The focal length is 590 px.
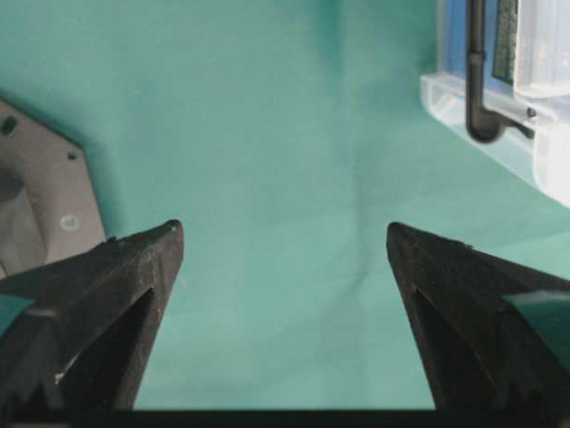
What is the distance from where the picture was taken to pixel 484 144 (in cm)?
34.0

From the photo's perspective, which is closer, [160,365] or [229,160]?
[229,160]

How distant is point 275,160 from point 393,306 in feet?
0.553

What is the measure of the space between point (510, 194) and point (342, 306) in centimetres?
16.3

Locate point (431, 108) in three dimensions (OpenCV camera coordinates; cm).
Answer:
(10.2, -7.4, 40.8)

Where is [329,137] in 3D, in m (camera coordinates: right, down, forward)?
(0.032, -0.055, 0.420)

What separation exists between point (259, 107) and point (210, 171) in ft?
0.188

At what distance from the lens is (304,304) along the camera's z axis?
47.3cm

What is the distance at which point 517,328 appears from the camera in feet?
0.298

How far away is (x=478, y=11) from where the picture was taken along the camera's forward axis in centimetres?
30.3

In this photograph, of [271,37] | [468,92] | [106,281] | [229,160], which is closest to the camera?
[106,281]

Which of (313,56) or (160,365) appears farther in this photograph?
(160,365)

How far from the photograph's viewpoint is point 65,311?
0.320 feet

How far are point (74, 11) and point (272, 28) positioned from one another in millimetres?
124

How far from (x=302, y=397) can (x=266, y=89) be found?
10.69 inches

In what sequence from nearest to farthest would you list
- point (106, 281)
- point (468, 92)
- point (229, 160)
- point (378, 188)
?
point (106, 281) < point (468, 92) < point (229, 160) < point (378, 188)

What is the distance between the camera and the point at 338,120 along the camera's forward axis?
1.366ft

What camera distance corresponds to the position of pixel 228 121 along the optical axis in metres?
0.401

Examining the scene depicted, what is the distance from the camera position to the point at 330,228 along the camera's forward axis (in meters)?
0.450

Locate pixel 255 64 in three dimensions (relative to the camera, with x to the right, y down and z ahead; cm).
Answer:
(-2.0, -9.9, 38.9)

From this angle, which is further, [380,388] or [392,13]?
[380,388]

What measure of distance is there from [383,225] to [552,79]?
221mm

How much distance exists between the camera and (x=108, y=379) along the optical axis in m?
0.128
